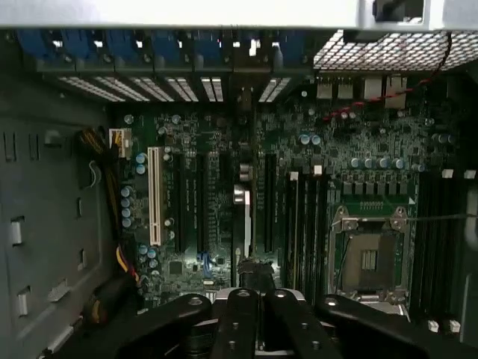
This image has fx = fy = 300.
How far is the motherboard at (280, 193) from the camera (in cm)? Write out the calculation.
True span ≈ 27.3 cm
Edge pixels: (122, 196), (419, 192)
Span in pixels = sqrt((419 - 122)^2 + (196 - 192)^2) = 297 px
Distance = focal length * true span / span in pixels = 300 * 27.3 / 297 = 27.6 cm
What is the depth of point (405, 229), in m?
0.275
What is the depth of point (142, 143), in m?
0.263
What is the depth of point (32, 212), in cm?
16.0
